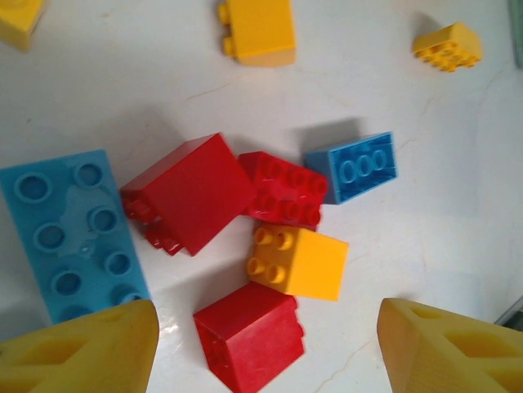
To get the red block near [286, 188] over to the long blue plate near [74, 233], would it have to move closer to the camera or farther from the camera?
closer
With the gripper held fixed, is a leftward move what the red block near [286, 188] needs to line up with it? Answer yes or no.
yes
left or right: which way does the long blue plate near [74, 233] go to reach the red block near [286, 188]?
right
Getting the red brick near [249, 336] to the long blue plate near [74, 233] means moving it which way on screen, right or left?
left
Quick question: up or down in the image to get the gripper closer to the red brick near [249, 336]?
down
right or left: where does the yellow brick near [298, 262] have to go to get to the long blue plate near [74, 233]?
left
